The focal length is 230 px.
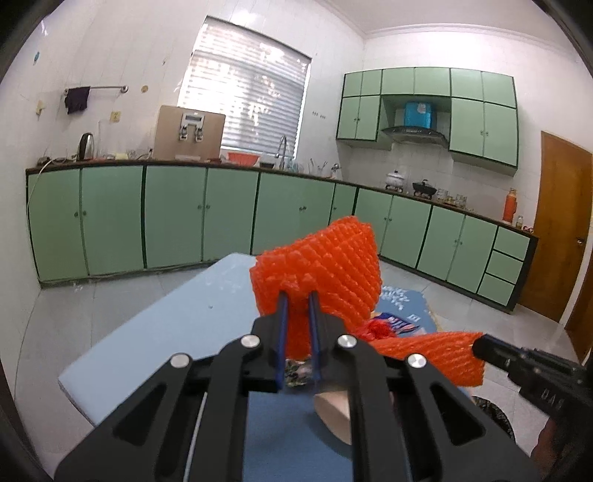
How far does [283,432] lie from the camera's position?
0.178 meters

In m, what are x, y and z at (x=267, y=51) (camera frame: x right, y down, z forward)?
(-0.342, -2.120, 1.815)

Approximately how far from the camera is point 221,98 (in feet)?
5.755

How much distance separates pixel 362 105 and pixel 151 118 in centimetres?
249.3

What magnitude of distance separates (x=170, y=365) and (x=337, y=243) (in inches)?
4.75

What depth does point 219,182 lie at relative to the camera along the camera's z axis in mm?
1514

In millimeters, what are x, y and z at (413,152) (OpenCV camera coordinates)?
(1508, -1202, 2548)

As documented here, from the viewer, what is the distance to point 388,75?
7.039 feet

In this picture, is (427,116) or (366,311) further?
(427,116)

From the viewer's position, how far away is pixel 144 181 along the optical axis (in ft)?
3.777

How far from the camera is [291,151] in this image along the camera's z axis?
2.519 metres

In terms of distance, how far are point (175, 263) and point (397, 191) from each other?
2425 mm

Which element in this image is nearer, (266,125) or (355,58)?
(266,125)

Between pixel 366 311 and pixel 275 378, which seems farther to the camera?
pixel 366 311

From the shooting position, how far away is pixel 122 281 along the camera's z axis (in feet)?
3.941

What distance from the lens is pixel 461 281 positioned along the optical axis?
1830 mm

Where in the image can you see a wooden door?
(559,230)

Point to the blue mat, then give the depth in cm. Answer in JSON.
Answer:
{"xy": [178, 326], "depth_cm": 31.0}

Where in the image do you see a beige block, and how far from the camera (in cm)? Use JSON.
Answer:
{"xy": [333, 412], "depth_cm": 17.5}

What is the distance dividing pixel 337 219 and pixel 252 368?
254.8 centimetres

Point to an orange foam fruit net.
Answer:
(326, 270)
